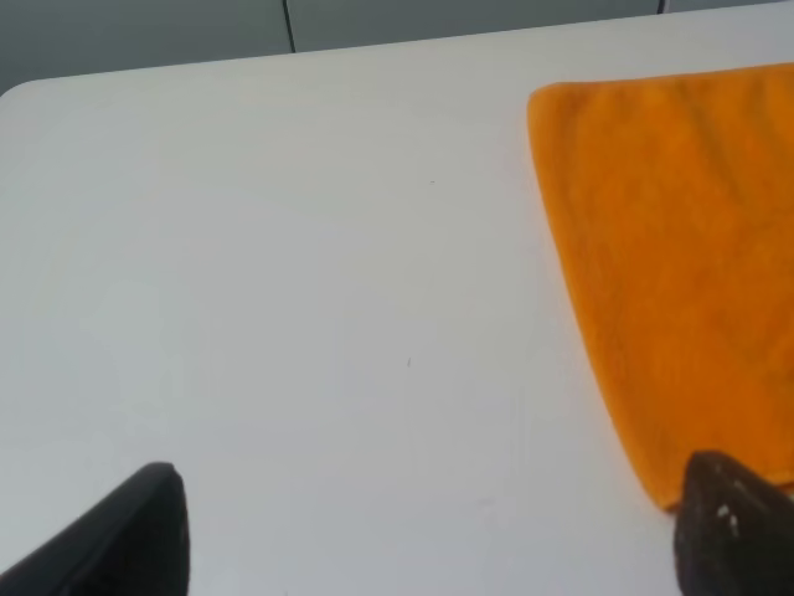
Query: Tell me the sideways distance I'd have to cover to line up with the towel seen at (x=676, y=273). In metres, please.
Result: right: 0.169
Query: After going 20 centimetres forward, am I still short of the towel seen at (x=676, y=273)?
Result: yep
